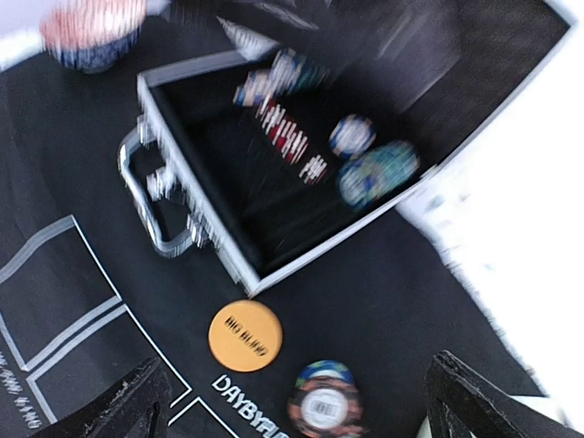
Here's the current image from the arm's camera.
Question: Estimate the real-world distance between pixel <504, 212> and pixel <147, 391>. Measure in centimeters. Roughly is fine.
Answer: 40 cm

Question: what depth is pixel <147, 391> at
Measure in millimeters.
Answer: 81 mm

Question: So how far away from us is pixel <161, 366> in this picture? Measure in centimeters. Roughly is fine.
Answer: 18 cm

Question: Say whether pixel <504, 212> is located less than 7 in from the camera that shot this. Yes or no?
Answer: no

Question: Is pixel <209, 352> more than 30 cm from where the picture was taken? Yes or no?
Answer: no

